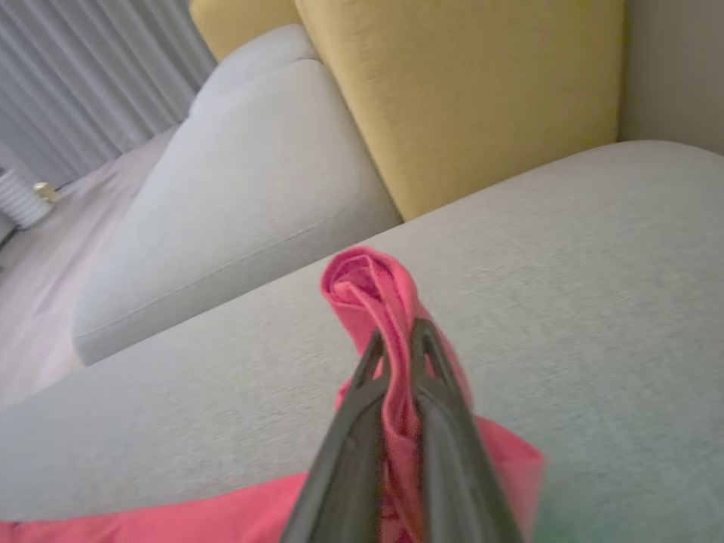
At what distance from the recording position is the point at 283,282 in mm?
404

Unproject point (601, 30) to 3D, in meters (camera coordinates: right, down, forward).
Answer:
(0.254, -0.257, 0.382)

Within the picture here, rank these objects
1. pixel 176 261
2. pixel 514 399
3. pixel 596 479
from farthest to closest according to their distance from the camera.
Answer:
pixel 176 261
pixel 514 399
pixel 596 479

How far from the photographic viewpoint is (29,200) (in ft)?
9.695

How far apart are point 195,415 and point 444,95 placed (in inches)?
15.18

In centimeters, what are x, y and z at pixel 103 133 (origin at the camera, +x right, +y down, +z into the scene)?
(-218.7, -116.5, 342.2)

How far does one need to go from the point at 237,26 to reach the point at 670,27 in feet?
8.483

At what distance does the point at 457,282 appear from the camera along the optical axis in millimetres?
284

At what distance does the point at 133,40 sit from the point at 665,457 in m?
3.951

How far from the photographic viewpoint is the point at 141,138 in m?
3.490

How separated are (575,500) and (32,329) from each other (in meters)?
2.038

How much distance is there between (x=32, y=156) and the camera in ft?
11.210

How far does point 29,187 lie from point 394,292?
384.4 centimetres

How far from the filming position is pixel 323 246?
54.2cm

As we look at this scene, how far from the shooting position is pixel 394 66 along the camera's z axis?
1.274 ft

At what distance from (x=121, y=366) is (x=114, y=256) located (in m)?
0.347

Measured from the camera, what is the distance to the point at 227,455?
0.821 ft

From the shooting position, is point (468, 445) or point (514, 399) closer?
point (468, 445)

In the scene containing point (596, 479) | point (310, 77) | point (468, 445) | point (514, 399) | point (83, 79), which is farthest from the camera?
point (83, 79)

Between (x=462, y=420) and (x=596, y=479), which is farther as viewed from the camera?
(x=596, y=479)

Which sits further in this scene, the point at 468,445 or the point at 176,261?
the point at 176,261

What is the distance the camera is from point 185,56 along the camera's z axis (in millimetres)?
3206

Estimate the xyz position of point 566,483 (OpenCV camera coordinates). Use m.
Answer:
(0.098, 0.102, 0.161)
